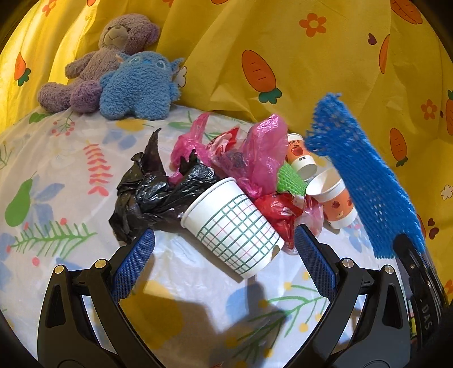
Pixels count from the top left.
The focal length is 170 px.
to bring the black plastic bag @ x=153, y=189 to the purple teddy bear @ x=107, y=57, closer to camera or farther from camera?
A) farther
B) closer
A
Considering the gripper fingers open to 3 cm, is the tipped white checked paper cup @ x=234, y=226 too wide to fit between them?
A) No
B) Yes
B
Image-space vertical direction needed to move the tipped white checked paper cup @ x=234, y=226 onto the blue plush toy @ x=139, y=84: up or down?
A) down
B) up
B
